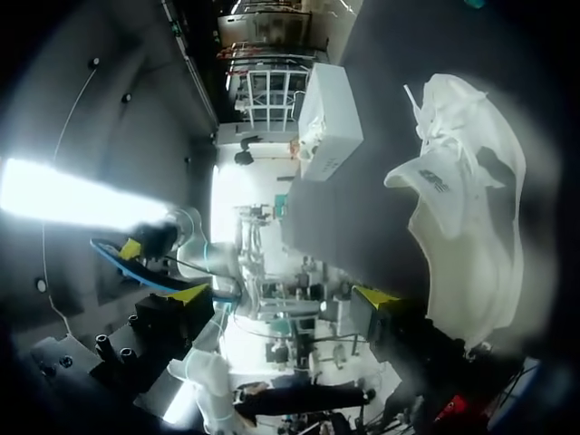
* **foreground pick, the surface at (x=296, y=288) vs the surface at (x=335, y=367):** the surface at (x=335, y=367)
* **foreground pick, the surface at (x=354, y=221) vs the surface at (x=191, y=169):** the surface at (x=354, y=221)
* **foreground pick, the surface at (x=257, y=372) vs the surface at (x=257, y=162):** the surface at (x=257, y=372)
